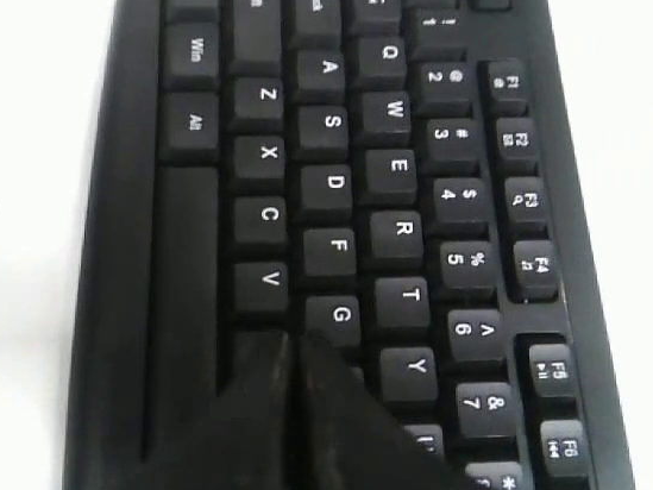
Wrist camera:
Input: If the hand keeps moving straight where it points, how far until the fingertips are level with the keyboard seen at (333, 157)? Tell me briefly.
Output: It's 0.070 meters.
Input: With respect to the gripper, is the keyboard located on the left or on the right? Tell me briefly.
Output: Confirmed: right.
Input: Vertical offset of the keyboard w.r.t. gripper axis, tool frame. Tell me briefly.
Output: Move 0.036 meters up.
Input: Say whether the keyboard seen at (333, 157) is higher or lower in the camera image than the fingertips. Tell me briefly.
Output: In the camera image, the keyboard seen at (333, 157) appears higher than the fingertips.
